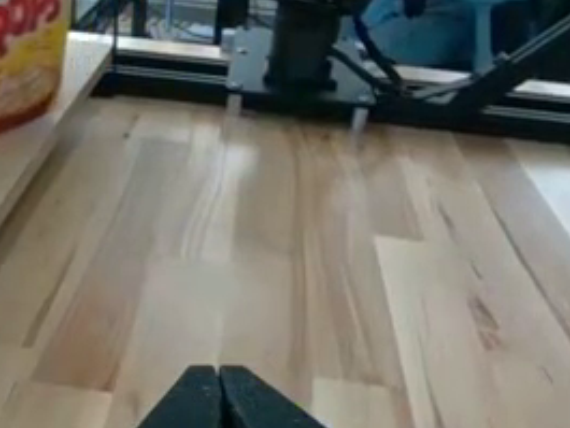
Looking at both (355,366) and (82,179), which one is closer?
(355,366)

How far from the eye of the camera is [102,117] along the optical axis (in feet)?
1.847

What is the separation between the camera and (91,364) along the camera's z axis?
11.99 inches

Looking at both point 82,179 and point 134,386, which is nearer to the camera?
point 134,386

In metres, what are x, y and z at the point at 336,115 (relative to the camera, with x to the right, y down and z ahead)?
(0.040, -0.083, 0.624)

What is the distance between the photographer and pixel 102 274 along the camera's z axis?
0.370m

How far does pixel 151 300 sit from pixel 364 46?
368 mm

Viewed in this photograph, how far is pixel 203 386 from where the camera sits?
95 millimetres

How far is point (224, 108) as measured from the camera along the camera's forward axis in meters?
0.619

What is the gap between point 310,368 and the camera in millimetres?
329

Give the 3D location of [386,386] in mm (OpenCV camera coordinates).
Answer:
(45, 80, 328)

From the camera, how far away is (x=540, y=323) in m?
0.397

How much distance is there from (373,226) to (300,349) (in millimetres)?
146

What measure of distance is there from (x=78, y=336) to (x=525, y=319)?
23.8 cm

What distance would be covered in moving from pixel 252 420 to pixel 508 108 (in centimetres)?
61.3

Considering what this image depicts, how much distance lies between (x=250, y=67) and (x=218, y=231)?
25.2cm

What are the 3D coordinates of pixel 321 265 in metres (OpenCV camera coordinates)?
(0.019, 0.031, 0.414)

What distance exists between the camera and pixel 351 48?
0.660 m

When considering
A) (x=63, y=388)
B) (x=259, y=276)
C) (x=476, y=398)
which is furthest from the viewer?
(x=259, y=276)

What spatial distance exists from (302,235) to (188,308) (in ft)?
0.363

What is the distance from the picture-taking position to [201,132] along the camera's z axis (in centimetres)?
56.3

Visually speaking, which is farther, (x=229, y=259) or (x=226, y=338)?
(x=229, y=259)

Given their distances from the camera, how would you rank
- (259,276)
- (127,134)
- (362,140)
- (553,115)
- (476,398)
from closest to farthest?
(476,398) → (259,276) → (127,134) → (362,140) → (553,115)
